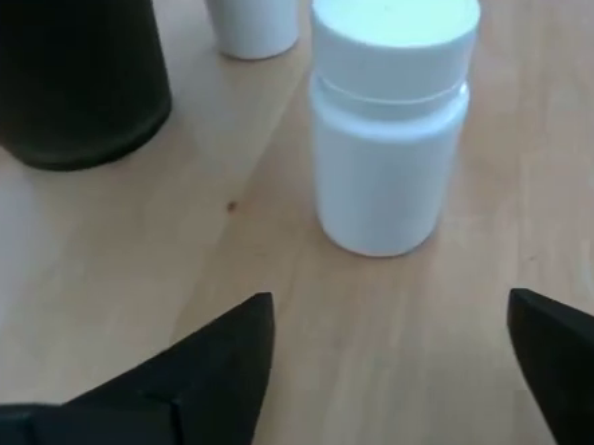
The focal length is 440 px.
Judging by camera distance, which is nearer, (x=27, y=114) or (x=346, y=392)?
(x=346, y=392)

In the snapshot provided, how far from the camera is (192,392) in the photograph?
0.065 m

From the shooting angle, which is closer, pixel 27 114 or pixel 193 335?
pixel 193 335

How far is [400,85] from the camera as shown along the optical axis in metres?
0.085

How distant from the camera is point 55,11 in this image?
12.5cm

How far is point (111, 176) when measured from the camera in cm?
16.6

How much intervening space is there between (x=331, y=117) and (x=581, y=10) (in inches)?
8.52

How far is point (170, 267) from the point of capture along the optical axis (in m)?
0.139

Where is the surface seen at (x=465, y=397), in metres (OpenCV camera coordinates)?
(0.043, 0.045, 0.106)

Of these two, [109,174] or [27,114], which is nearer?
[27,114]

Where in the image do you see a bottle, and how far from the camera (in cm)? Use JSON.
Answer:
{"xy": [393, 117], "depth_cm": 9.2}

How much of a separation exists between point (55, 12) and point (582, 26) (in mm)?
236

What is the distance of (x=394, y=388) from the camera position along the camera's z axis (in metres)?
0.110

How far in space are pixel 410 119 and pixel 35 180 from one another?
0.459 ft

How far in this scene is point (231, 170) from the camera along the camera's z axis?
0.536ft

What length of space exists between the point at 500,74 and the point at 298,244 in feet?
0.423

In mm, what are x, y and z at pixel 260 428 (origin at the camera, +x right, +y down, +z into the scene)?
(-9, 51, 107)

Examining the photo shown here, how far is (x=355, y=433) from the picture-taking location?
10.4 cm
